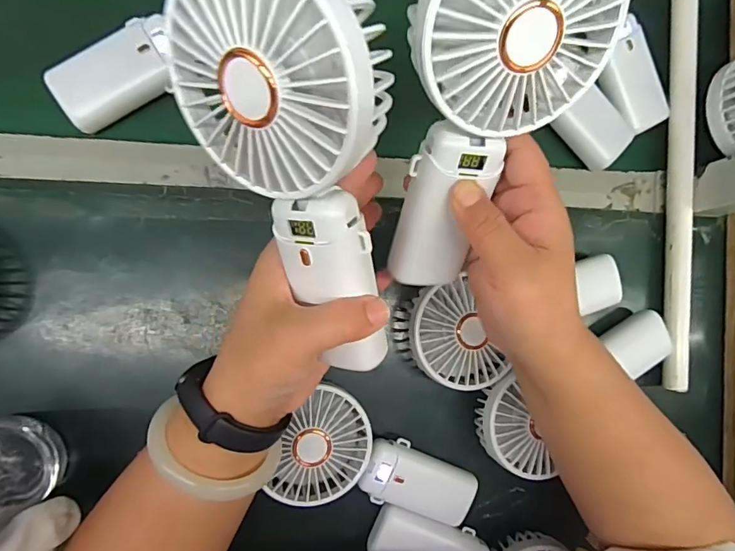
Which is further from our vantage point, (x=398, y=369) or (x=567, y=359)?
(x=398, y=369)

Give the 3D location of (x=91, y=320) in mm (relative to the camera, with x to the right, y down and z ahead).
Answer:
(-198, 34, 365)

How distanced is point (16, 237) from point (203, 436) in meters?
0.220

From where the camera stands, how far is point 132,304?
37.0cm

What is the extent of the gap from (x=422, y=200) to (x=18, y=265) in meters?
0.291

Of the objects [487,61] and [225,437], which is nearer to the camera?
[487,61]

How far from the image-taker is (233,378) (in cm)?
25.3

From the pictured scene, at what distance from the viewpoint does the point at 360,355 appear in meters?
0.254

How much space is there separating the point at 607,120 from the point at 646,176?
0.225 feet

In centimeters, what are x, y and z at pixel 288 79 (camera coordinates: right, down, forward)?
(-2.9, -7.1, 19.2)

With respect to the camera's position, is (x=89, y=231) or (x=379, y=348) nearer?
(x=379, y=348)

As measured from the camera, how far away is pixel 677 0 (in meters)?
0.442

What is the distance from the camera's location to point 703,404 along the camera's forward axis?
0.452 meters

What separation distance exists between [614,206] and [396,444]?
0.921ft

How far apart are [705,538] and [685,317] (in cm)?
18.9

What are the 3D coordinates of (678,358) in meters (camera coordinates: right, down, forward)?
(0.268, 0.073, 0.418)

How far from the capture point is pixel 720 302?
44.7 cm

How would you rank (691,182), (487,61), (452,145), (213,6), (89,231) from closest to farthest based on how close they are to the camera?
(213,6), (487,61), (452,145), (89,231), (691,182)

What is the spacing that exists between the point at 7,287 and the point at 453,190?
1.041ft

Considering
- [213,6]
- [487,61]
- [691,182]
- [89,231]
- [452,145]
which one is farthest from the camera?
[691,182]

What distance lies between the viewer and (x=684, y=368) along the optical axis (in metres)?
0.416

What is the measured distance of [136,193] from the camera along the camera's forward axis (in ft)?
1.228

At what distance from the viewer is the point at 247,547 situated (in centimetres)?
41.5
